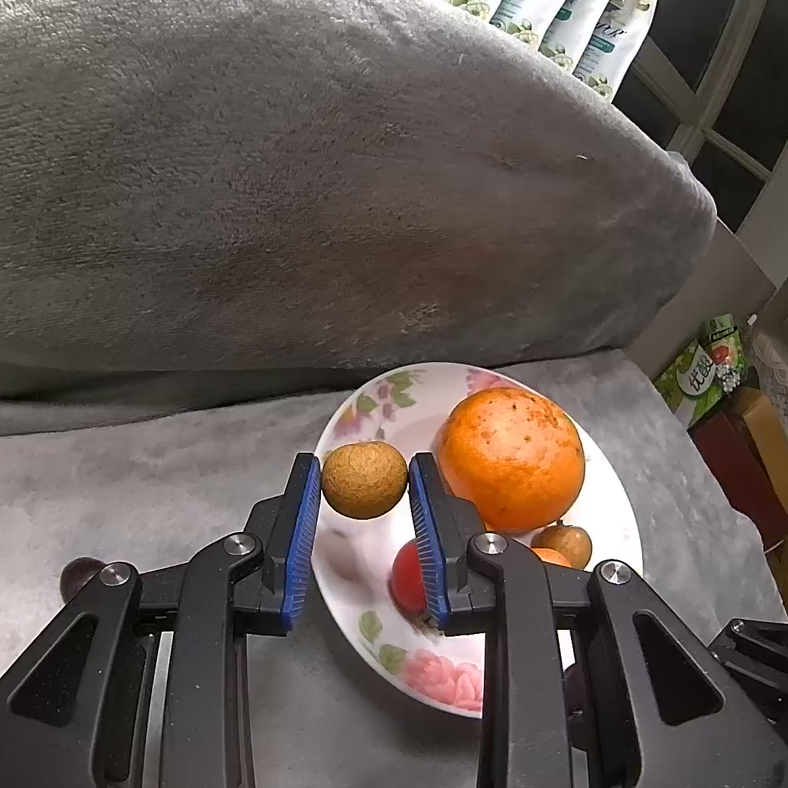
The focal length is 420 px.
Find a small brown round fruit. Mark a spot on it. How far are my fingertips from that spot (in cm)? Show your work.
Where the fingertips would meet: pixel (364, 467), depth ≈ 13.1 cm
Small brown round fruit: pixel (365, 481), depth ≈ 12.0 cm
Forward = object depth - fingertip depth = 12.0 - 13.1 = -1.1 cm
Right of the fingertips ≈ 0.0 cm
Down from the fingertips ≈ 0.2 cm
Straight-line distance = √(forward² + right² + down²) = √((-1.1)² + 0.0² + 0.2²) = 1.1 cm
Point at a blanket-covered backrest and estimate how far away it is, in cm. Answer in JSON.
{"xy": [205, 180], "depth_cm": 10.5}
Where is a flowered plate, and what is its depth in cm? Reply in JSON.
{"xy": [434, 674], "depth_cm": 11.5}
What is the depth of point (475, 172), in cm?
15.0
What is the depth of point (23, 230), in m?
0.087
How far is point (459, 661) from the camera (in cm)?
12.6
